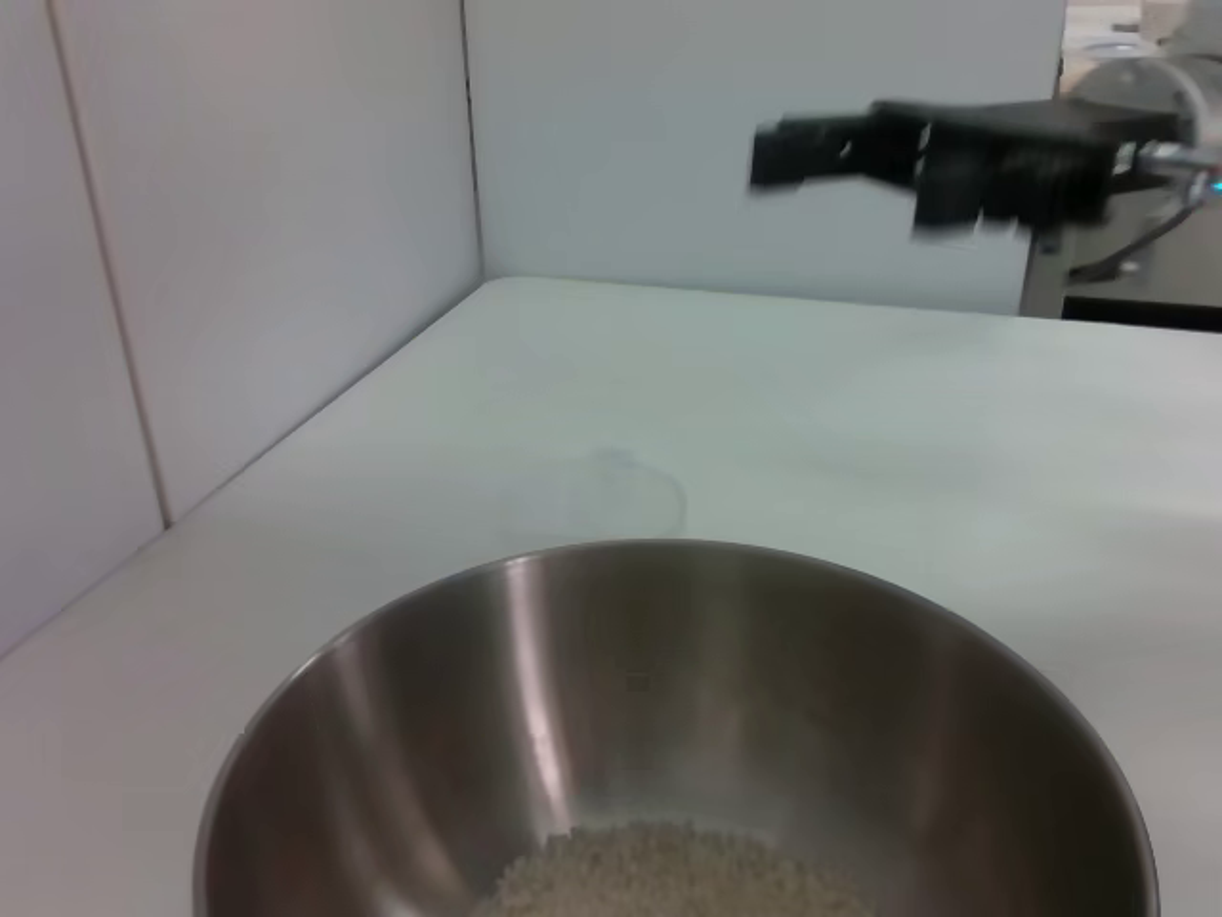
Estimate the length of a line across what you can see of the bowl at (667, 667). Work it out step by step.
Actual size ~ 22.5 cm
Opposite edges: (249, 727), (1091, 727)
Apparent size = 1091 - 249 = 842 px
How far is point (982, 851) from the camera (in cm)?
34.3
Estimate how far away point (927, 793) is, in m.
0.361
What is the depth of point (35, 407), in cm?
49.1
